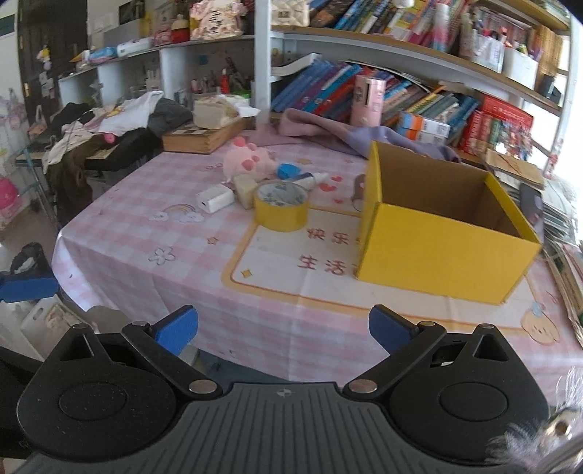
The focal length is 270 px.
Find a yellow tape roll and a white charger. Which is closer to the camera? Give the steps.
Yellow tape roll: at (281, 211), depth ≈ 39.7 cm
White charger: at (215, 197), depth ≈ 44.0 cm
Comparison: 39.7 < 44.0
Answer: yellow tape roll
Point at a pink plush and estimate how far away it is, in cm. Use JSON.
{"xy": [246, 162], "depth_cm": 46.8}
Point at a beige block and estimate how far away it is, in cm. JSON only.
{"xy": [246, 186], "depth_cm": 44.5}
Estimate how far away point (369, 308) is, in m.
0.31
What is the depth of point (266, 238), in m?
0.40
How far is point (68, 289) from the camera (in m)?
0.47
